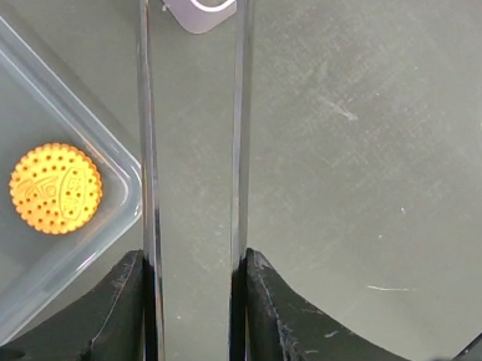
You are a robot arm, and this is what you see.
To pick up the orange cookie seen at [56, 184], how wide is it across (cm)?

4.7 centimetres or so.

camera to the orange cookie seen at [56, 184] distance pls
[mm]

Looks like 259 millimetres.

